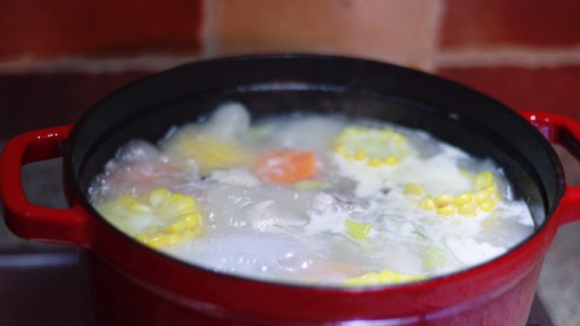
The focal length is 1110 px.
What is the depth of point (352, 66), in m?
0.590
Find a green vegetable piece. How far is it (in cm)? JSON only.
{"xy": [311, 185], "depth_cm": 56.5}
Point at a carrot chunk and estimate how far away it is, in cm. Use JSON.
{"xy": [285, 166], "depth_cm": 57.6}
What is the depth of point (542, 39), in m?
0.721
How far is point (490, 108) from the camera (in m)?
0.559
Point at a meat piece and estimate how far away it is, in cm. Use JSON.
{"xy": [272, 216], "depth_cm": 52.5}
